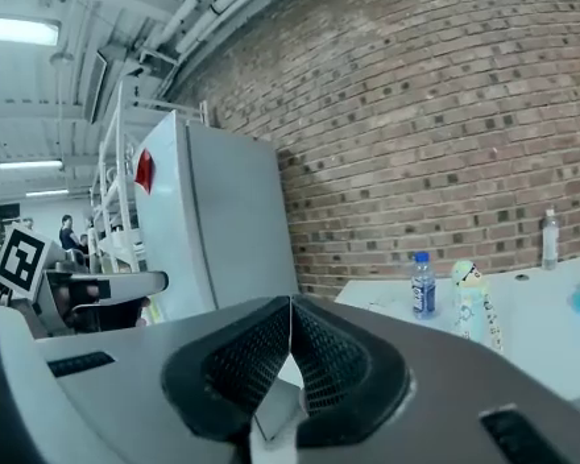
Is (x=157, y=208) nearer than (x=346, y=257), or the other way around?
(x=157, y=208)

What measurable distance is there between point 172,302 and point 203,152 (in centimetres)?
62.7

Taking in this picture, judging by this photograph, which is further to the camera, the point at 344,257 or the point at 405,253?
the point at 344,257

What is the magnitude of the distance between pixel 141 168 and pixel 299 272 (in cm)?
91.5

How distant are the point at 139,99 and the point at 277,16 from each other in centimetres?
99.6

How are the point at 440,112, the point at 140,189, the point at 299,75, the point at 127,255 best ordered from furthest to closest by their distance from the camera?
the point at 127,255 > the point at 299,75 > the point at 140,189 > the point at 440,112

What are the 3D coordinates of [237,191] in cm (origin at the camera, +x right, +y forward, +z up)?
(-20.3, 74.9, 15.3)

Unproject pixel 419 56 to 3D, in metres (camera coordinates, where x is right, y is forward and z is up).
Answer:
(0.543, 0.542, 0.699)

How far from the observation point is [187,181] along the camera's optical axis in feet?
1.87

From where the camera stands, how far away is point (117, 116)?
756 millimetres

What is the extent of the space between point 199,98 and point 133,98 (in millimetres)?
658

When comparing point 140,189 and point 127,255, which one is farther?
point 127,255

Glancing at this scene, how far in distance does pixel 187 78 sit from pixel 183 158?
1592 mm

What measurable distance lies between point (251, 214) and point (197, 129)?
1.253 feet

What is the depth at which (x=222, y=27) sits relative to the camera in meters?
1.02

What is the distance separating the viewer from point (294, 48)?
2.693 feet

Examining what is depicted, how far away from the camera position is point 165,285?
8.23 inches

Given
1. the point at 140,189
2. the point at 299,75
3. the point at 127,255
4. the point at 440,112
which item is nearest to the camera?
the point at 440,112

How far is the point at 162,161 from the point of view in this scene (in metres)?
0.59

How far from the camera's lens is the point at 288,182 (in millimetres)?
1038

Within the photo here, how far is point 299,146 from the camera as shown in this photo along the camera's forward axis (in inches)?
37.51

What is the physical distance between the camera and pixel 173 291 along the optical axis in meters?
0.73

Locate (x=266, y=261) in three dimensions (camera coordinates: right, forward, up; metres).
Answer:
(-0.099, 0.869, -0.130)
